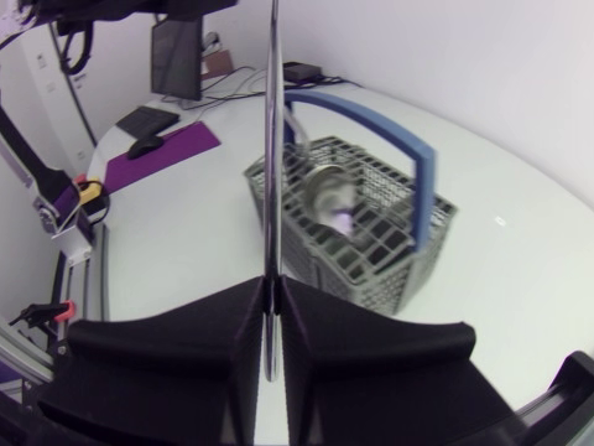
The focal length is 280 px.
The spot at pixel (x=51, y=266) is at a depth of 135.0 centimetres.
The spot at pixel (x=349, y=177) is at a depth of 19.1 centimetres.
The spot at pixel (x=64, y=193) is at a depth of 34.1 centimetres.
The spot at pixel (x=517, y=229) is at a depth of 36.5 centimetres.
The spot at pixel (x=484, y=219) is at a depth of 39.5 centimetres.
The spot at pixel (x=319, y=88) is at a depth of 95.3 centimetres.
